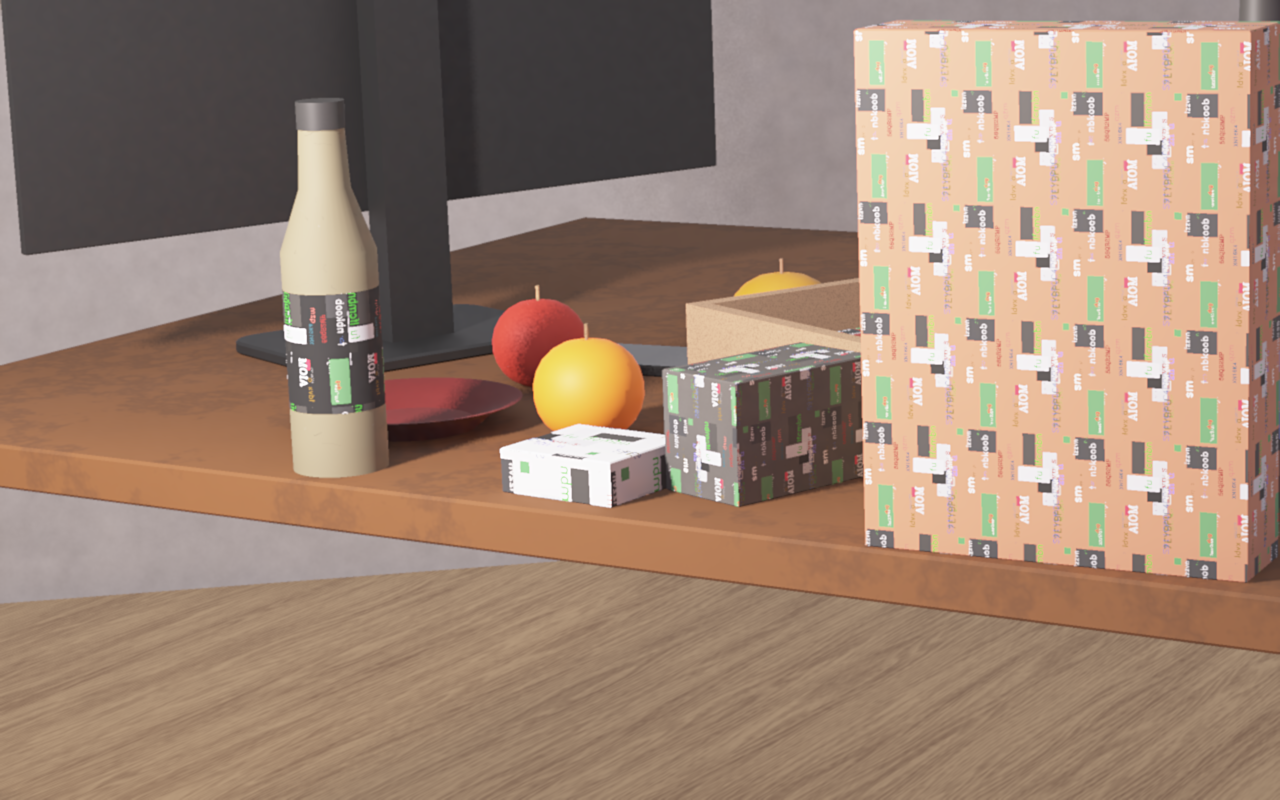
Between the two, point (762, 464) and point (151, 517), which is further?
point (151, 517)

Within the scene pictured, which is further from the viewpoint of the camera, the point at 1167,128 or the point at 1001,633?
the point at 1001,633

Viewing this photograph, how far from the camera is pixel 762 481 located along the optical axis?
1.685 meters

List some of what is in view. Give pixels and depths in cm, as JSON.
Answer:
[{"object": "box", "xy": [586, 466], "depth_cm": 169.1}]

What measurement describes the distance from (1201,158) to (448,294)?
871 mm

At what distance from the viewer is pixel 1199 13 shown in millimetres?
4810

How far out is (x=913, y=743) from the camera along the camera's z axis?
3.835 m

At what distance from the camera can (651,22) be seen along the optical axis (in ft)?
7.580

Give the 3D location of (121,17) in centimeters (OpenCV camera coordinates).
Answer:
(-36.7, -27.1, 204.0)

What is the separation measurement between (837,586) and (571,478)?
0.638ft

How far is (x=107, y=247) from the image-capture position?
15.122 feet

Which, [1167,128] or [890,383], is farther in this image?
[890,383]

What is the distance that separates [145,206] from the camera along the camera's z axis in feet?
6.797

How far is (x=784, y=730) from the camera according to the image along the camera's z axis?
3909mm

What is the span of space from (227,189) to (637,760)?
6.032 ft

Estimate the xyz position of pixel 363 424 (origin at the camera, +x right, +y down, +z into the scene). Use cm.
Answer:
(-17.2, 1.5, 178.9)

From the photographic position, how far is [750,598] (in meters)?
4.558

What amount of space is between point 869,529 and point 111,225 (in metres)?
0.724
